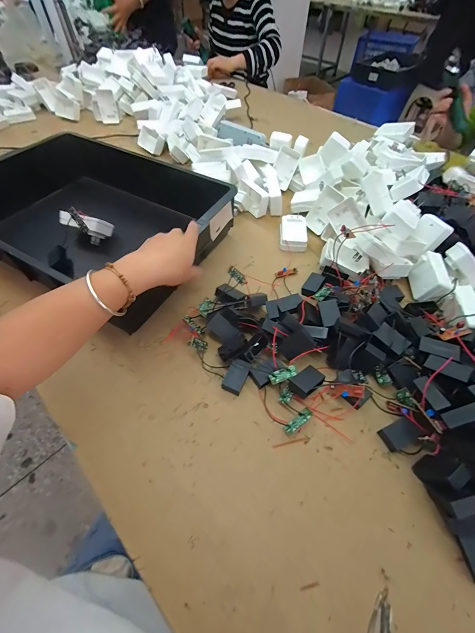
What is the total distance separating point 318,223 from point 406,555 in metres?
0.575

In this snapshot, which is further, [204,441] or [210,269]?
[210,269]

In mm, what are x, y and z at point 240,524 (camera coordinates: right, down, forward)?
(3, 237, 305)

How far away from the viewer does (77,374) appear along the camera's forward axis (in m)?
0.394

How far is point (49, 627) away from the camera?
7.28 inches

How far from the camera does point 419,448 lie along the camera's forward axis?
13.49 inches

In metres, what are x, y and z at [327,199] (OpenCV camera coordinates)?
(0.202, -0.262, 0.601)

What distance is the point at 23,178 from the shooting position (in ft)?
1.986

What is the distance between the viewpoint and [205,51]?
1.455 meters

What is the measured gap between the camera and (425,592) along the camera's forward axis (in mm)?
273

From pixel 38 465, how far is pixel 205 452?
1079 millimetres

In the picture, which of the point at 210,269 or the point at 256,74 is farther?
the point at 256,74

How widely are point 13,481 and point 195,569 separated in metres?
1.133

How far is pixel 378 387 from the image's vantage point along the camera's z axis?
39.5 cm

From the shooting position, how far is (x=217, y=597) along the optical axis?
0.883 ft

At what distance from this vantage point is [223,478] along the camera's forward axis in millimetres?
330

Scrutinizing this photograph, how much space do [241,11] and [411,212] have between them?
1.577 meters

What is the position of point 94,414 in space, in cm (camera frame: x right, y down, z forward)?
(-19.6, 13.3, 36.5)

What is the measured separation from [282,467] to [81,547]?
37.3 centimetres

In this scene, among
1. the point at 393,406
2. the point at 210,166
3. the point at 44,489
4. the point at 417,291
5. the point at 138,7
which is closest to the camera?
the point at 393,406

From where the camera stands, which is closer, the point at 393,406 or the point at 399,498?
the point at 399,498

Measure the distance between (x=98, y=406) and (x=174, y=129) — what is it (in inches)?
32.12

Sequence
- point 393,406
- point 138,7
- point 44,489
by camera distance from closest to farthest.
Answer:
point 393,406
point 44,489
point 138,7
